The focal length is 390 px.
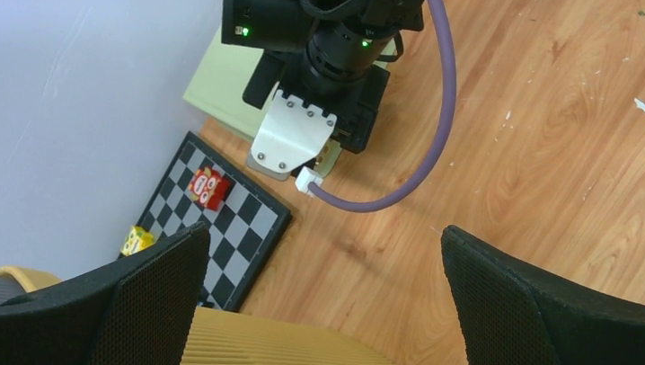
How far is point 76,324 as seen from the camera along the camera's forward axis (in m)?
0.072

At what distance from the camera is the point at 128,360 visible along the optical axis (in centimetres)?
9.1

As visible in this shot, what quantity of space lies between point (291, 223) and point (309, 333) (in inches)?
7.25

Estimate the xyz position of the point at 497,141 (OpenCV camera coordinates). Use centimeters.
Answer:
(16.9, -3.9, 37.1)

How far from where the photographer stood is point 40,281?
0.199 metres

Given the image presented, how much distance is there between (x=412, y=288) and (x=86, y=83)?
0.540m

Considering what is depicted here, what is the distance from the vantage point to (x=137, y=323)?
3.73 inches

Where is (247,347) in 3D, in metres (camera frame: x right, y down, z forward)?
(-0.048, 0.106, 0.249)

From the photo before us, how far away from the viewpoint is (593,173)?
31.4 cm

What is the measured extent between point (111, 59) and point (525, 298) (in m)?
0.646

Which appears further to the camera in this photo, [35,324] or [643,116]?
[643,116]

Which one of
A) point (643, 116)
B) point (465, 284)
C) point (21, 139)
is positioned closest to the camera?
point (465, 284)

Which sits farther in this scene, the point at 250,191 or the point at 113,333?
the point at 250,191

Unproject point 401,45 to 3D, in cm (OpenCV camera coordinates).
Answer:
(7.3, -12.8, 36.0)

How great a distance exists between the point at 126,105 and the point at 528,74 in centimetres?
57.0

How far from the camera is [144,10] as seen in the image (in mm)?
581

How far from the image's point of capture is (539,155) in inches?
13.55

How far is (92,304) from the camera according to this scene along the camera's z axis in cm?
7.7

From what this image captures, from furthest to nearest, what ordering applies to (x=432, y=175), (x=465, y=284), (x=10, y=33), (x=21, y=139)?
(x=21, y=139)
(x=10, y=33)
(x=432, y=175)
(x=465, y=284)

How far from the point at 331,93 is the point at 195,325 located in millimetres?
211

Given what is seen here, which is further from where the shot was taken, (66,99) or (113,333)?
(66,99)

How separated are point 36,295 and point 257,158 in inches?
10.25

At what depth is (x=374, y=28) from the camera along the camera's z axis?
0.264 m
